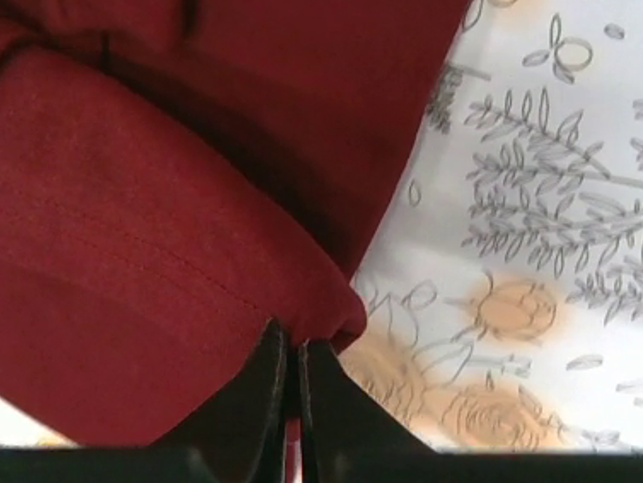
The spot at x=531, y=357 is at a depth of 17.5cm.
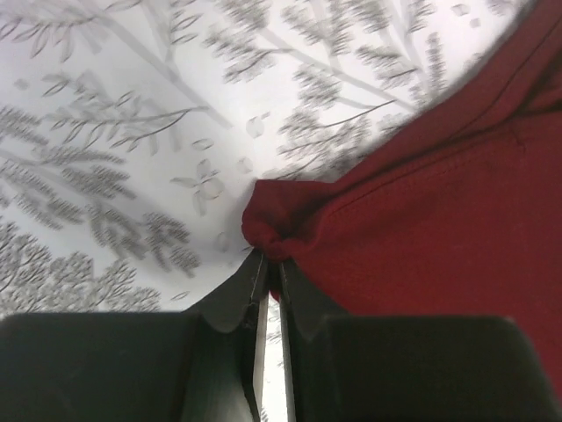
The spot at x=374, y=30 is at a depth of 12.6cm.
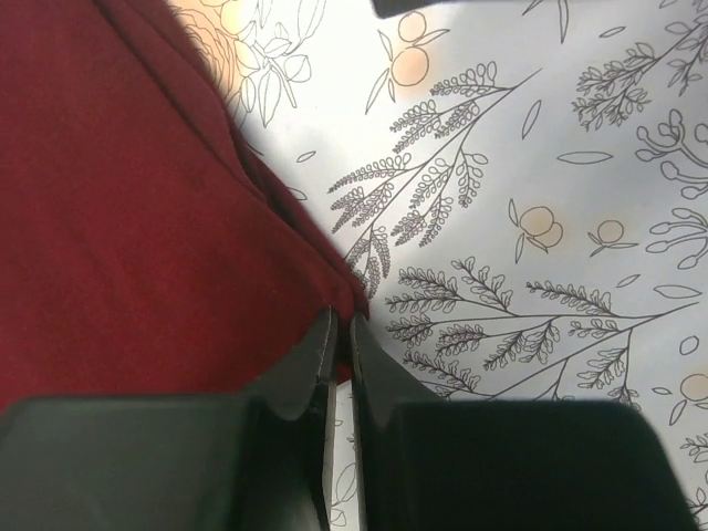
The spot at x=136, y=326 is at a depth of 14.8cm.
